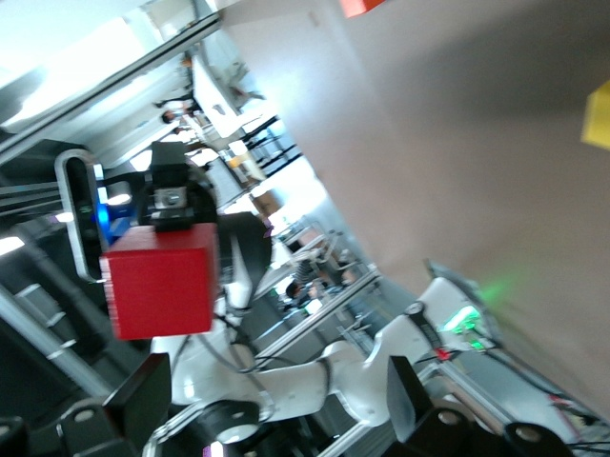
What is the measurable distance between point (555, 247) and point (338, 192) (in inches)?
35.11

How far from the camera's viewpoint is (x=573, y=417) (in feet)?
2.627

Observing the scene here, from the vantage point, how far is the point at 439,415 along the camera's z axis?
0.346 ft

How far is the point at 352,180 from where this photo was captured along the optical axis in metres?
1.139

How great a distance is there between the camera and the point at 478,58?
0.435 m

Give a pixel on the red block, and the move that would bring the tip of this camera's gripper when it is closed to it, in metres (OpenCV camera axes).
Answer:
(161, 281), offset (-0.053, -0.037, -0.002)

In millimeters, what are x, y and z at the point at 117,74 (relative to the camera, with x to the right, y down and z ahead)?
(-727, -596, 1402)

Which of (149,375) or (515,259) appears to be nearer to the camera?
(149,375)

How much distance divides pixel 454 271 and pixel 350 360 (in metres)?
0.329

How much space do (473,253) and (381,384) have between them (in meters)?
0.347

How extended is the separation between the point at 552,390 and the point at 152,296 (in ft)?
3.108

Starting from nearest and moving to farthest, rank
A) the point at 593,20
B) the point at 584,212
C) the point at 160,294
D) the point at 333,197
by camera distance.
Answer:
1. the point at 160,294
2. the point at 593,20
3. the point at 584,212
4. the point at 333,197

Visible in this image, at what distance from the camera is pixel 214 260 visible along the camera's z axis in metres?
0.187

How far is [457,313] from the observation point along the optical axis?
0.893 meters

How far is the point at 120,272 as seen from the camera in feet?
0.521

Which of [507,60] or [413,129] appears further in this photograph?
[413,129]

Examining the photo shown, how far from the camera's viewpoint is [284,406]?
0.807m

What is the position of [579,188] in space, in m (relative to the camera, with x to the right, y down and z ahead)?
(0.316, -0.048, 0.423)
